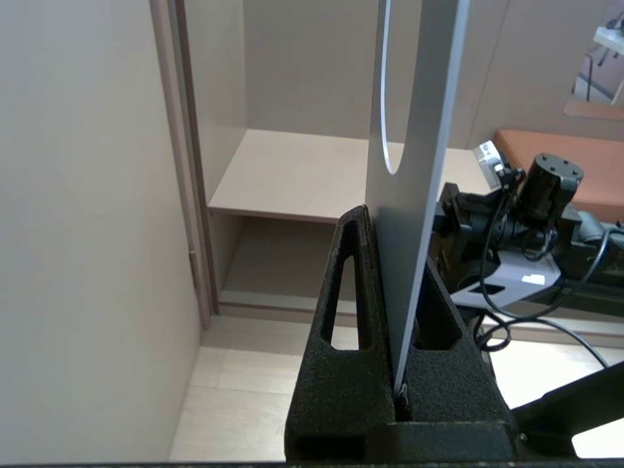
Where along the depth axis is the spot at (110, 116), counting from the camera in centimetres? about 64.1 centimetres
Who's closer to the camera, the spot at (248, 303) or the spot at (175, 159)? the spot at (175, 159)
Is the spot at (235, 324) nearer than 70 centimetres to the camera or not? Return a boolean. false
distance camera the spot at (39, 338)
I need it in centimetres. about 50.1 centimetres
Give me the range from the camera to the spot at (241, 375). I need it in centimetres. about 113.3 centimetres
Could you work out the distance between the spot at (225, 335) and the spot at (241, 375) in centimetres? about 14.3 centimetres
